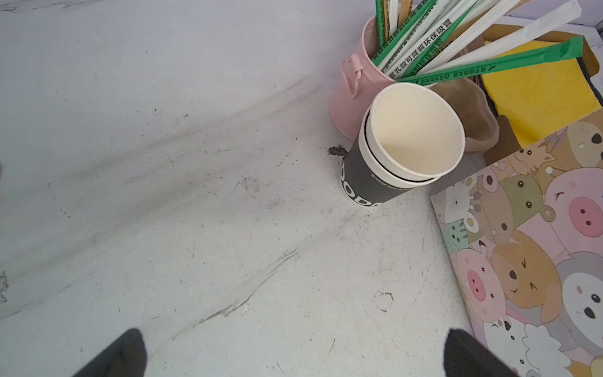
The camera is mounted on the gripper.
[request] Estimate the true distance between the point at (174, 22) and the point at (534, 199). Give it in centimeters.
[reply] around 45.4 centimetres
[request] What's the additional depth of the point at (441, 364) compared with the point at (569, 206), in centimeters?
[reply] around 10.5 centimetres
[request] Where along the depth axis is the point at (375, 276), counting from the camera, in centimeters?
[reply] around 34.0 centimetres
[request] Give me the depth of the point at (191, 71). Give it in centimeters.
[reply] around 38.1 centimetres
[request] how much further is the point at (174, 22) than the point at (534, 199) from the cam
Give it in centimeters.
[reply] around 15.4 centimetres
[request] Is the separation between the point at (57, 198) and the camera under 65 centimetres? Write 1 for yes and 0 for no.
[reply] 1
